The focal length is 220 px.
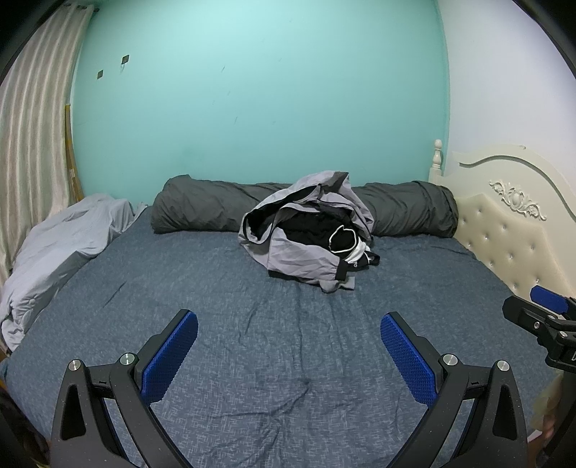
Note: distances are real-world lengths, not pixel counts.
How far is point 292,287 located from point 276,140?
851 millimetres

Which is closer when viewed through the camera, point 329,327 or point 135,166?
point 329,327

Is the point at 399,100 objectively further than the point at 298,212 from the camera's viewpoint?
Yes

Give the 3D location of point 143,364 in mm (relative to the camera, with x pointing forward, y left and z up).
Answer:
(60, 53, -43)

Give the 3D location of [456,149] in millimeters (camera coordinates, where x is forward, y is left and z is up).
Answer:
(1025, -1068, 621)

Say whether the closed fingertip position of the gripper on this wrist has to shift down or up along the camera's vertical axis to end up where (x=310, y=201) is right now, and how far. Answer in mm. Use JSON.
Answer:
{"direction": "up", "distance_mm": 215}

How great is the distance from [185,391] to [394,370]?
0.515m

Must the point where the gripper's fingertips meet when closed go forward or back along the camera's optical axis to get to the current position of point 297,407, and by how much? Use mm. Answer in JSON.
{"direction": "forward", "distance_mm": 264}

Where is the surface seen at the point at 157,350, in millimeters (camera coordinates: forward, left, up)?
(70, 52, -41)

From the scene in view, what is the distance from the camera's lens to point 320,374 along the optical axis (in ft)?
1.544

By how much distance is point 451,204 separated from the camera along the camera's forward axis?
988 mm

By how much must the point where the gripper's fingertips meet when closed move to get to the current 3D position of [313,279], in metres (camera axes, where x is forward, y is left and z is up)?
(0.630, -0.085, -0.077)

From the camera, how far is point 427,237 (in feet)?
3.519

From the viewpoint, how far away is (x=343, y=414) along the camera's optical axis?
37.3 centimetres

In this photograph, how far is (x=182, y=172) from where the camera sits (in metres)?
1.218

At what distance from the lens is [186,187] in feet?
3.454

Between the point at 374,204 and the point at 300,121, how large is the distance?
0.624 meters

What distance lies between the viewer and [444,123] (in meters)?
1.055

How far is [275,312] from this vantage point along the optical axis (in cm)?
65.5

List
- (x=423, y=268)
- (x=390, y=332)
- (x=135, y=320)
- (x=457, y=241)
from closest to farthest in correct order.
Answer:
1. (x=390, y=332)
2. (x=135, y=320)
3. (x=423, y=268)
4. (x=457, y=241)

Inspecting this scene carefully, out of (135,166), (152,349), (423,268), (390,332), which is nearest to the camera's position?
(152,349)

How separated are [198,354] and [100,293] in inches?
20.07

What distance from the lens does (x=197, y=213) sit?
1.023 metres

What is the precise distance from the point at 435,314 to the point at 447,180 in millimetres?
907

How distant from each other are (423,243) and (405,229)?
0.128m

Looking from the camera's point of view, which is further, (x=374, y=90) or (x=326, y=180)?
(x=374, y=90)

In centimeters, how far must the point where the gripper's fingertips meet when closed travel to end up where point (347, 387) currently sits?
44.5
